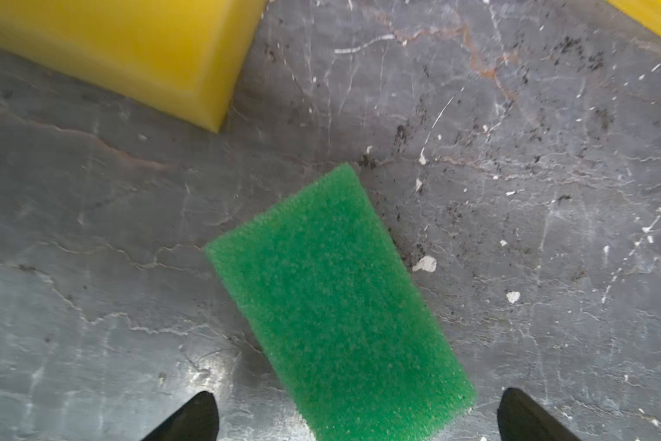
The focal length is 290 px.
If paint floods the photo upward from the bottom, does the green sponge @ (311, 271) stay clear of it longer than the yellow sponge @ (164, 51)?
No.
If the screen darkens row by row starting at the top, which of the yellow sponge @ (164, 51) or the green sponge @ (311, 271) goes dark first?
The yellow sponge.
